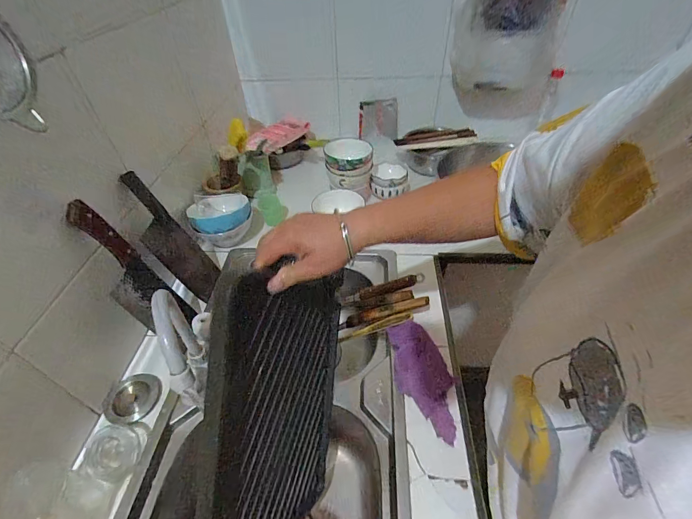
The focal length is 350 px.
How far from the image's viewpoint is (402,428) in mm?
543

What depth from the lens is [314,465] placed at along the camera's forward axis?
599 mm

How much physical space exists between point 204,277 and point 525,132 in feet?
3.48

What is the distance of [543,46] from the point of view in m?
0.93

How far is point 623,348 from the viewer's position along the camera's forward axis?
0.21 meters

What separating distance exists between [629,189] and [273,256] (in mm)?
310

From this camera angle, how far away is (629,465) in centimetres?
18.2

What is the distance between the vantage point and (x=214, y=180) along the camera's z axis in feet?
3.15

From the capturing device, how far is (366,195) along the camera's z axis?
0.96 m

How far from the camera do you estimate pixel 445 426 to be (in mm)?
541

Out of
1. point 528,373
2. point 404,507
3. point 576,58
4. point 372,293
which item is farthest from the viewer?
point 576,58

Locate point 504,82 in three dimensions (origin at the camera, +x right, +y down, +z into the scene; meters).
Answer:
(0.460, -0.517, 1.009)

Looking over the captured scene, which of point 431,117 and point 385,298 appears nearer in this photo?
point 385,298

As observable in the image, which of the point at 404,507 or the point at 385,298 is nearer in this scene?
the point at 404,507

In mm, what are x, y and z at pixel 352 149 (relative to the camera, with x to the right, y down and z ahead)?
(18, -295, 929)

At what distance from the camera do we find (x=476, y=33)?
87.9 cm

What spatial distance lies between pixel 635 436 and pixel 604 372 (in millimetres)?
42

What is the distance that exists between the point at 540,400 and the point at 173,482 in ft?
1.82

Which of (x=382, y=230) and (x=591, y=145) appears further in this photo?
(x=382, y=230)

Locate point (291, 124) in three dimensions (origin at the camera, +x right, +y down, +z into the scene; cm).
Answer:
(-18.3, -44.9, 115.0)

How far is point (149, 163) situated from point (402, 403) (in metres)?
0.96

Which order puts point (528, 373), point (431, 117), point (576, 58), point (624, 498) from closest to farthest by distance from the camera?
point (624, 498) < point (528, 373) < point (576, 58) < point (431, 117)

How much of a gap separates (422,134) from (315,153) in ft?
1.10
